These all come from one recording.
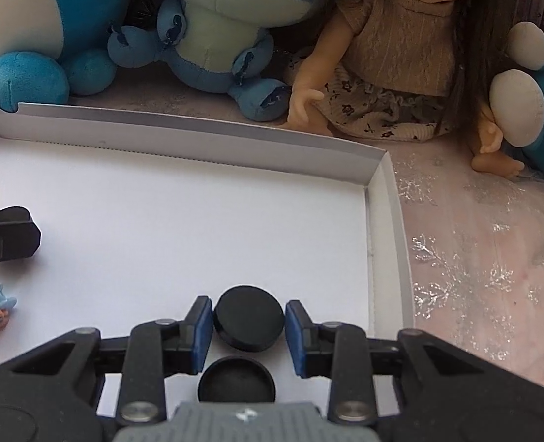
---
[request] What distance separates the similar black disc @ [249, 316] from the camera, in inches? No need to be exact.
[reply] 6 in
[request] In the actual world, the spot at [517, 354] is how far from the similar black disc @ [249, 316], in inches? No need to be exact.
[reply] 6 in
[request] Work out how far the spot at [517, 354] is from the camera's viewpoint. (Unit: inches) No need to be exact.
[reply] 7 in
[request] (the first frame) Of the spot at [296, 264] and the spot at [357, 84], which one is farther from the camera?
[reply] The spot at [357, 84]
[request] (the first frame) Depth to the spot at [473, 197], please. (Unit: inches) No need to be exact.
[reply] 10 in
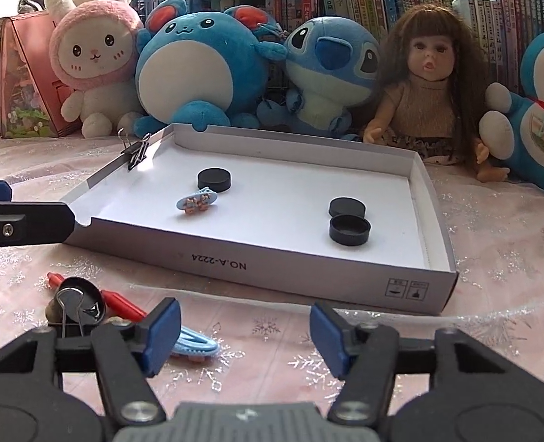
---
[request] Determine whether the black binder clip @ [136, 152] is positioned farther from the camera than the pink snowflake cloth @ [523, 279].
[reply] Yes
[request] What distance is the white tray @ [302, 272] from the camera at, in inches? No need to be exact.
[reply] 9 in
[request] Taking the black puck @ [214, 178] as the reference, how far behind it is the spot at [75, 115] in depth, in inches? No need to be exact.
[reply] 7 in
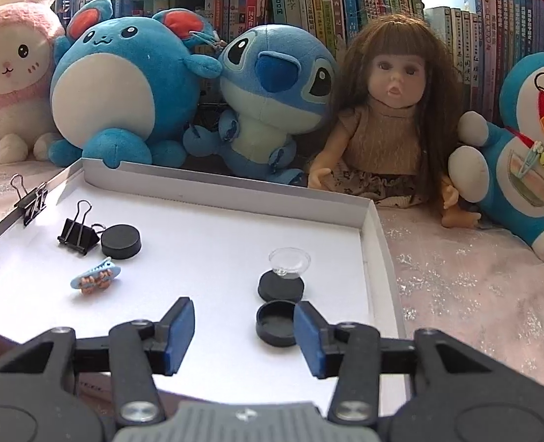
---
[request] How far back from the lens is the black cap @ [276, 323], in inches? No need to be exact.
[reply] 9 in
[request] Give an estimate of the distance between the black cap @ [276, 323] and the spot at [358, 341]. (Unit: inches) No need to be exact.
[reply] 6 in
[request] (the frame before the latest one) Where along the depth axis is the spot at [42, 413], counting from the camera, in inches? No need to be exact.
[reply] 2 in
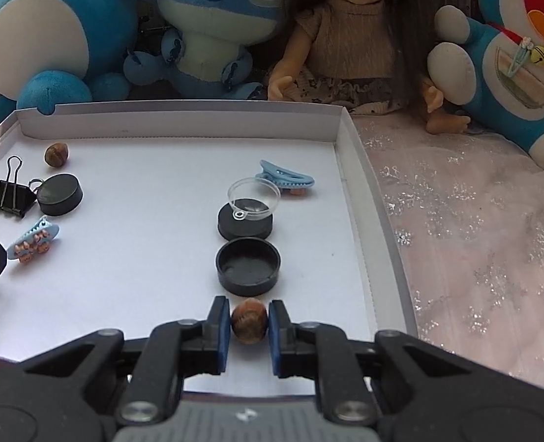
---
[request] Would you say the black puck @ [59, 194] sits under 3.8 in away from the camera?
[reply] No
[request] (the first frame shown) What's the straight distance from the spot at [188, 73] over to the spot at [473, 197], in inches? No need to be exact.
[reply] 9 in
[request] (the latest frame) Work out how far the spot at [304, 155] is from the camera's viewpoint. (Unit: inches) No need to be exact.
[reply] 11 in
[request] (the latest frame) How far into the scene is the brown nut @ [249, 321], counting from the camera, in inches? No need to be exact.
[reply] 6 in
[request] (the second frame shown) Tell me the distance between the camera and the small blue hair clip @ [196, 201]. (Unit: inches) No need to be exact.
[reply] 13 in
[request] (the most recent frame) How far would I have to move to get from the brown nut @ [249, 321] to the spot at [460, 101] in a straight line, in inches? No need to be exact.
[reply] 12 in
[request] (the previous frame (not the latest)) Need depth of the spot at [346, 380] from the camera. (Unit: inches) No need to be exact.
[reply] 3 in
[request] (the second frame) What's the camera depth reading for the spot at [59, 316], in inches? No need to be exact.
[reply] 7 in
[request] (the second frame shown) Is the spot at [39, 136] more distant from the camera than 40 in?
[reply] No
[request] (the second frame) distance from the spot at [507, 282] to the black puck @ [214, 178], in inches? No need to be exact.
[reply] 11 in
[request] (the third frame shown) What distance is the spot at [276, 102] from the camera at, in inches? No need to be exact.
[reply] 15 in
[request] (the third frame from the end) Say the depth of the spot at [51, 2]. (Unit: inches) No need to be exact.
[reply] 18 in
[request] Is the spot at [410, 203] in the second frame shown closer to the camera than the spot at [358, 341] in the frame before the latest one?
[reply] No
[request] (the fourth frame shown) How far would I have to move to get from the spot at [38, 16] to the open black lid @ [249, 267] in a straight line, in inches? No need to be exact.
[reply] 12 in
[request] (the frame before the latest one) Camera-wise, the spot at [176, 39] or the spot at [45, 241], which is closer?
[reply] The spot at [45, 241]
